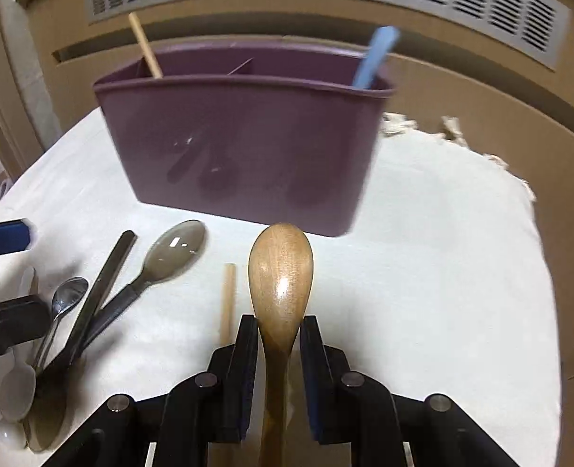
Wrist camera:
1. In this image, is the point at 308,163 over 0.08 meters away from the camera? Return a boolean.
true
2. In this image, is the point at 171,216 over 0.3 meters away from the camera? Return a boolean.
false
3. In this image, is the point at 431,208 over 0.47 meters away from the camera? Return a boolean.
false
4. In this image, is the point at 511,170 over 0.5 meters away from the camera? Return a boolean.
false
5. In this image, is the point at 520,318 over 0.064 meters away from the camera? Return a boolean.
true
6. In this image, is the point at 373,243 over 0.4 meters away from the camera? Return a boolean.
false
